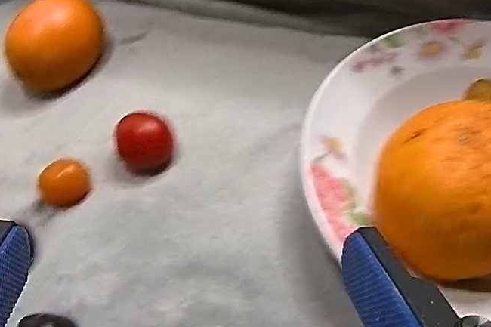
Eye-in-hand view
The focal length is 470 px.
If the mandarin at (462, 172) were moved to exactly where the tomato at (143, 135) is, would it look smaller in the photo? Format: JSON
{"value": "yes"}
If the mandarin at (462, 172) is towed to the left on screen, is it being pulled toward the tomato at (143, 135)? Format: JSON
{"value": "yes"}
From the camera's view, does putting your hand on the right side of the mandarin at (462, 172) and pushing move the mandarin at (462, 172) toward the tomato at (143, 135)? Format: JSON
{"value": "yes"}
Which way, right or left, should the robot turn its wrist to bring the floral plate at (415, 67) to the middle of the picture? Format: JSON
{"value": "right"}
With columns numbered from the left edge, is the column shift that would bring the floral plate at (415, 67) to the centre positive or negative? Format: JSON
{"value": "negative"}
